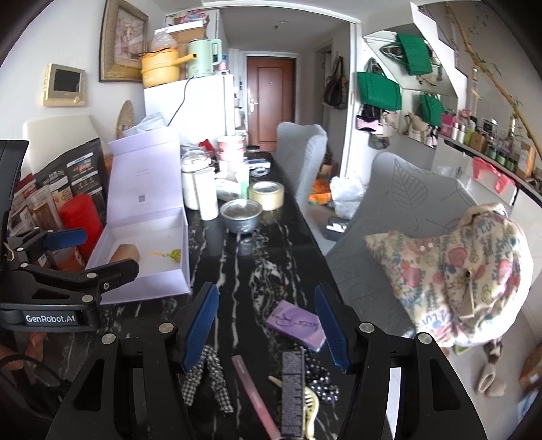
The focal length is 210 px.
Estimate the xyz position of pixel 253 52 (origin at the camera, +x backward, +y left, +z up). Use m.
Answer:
(-2.628, 0.223, 3.104)

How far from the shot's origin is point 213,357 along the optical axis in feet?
0.744

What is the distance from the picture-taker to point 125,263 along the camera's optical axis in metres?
0.127

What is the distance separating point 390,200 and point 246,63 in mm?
3834

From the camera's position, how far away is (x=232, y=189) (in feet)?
1.923

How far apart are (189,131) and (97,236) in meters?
0.814

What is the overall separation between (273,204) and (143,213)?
351mm

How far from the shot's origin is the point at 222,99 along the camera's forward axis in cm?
93.7

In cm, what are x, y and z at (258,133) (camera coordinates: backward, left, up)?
(-367.7, 14.8, 187.1)

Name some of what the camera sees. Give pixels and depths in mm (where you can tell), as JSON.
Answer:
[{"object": "checked scrunchie", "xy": [216, 378], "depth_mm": 209}, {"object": "green lollipop", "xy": [174, 254], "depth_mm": 391}, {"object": "yellow hair clip", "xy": [310, 410]}, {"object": "pink strip", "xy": [254, 389], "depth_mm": 205}, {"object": "gold box", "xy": [125, 254]}, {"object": "open lilac box", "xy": [149, 281], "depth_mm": 307}]

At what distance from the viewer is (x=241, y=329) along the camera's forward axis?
29.2 cm

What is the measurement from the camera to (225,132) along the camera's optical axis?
3.440 feet

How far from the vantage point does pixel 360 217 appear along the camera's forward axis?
0.542 meters

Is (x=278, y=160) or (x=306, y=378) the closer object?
(x=306, y=378)

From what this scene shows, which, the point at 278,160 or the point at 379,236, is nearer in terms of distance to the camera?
the point at 379,236

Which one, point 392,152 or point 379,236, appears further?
point 392,152

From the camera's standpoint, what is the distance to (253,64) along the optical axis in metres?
2.867

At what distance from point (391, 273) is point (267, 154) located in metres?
0.932
